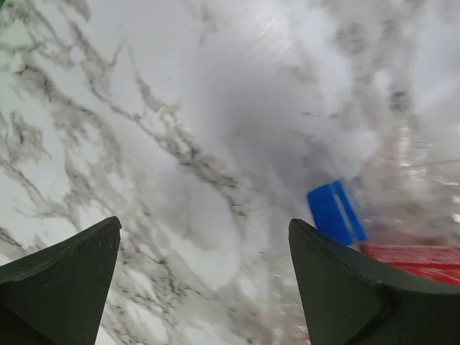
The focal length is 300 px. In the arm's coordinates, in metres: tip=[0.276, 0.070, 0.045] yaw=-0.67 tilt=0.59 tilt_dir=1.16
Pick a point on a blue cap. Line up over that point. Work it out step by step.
Blue cap: at (336, 219)
Where the gripper would land: (216, 201)
Error right in the image ≈ 0.066 m
Error up in the image ≈ 0.001 m
Image right, in the arm's axes = (cos(yaw), sin(yaw)) = (cos(-0.67), sin(-0.67)) = (0.784, -0.621)
Image up, in the arm's axes = (-sin(yaw), cos(yaw)) = (0.621, 0.784)
Move = error right × image right + error up × image up = 0.066 × (0.784, -0.621) + 0.001 × (0.621, 0.784) = (0.052, -0.040) m
Target = tip + move = (0.276, 0.070) + (0.052, -0.040) = (0.328, 0.030) m
Distance to move = √(0.052² + (-0.040)²) = 0.066 m
Lined up to begin with (within 0.02 m)? 0.066 ≥ 0.02, so no
